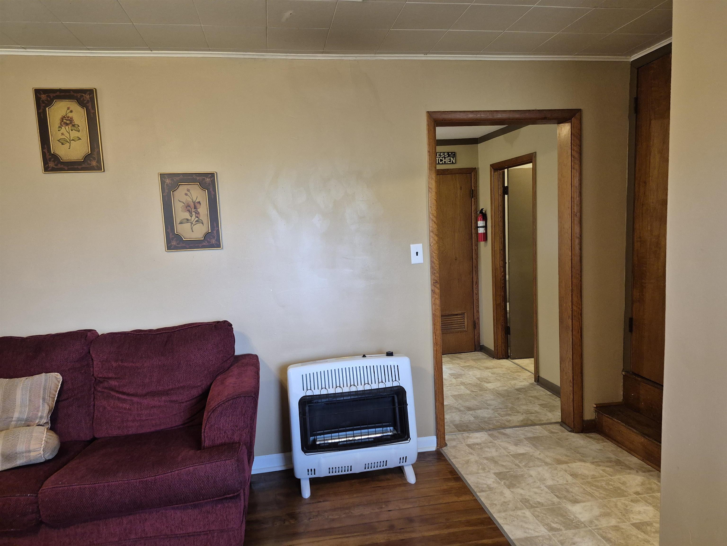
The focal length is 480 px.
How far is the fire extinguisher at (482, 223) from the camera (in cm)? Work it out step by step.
Edges: (481, 208), (482, 241)
Real span ≈ 33.8 cm
Span in pixels = √((482 - 481)² + (241 - 208)²) = 33 px
Distance from the camera = focal length × real span / span in pixels = 480 × 33.8 / 33 = 491.6 cm
